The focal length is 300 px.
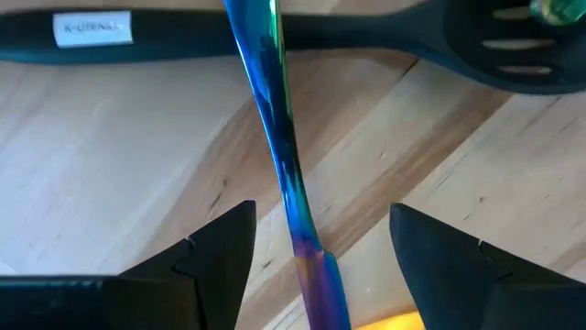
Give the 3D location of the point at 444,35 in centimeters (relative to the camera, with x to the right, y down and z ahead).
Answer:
(5.5, -4.8, 10.8)

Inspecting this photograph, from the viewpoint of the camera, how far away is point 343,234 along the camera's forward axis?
0.146 metres

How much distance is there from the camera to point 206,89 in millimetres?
127

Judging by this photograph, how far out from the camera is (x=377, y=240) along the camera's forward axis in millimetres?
148

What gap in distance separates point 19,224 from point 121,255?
4.8 cm

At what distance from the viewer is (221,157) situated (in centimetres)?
13.5

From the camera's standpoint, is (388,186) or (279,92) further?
(388,186)

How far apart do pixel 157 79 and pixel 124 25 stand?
0.081 feet

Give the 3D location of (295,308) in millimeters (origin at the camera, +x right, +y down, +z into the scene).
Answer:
(0, 74, 156)

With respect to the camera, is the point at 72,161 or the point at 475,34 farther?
the point at 72,161

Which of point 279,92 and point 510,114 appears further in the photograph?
point 510,114

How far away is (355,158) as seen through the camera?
137 mm

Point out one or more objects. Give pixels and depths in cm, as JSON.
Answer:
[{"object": "black slotted turner", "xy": [339, 32], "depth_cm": 11.1}, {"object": "blue-purple utensil", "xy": [286, 174], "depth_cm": 12.6}]

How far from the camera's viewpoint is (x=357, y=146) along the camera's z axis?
0.136 meters

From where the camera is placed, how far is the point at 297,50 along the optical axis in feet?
0.385

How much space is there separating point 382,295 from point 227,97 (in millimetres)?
127

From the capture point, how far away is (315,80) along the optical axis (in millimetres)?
128

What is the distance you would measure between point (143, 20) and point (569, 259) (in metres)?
0.229
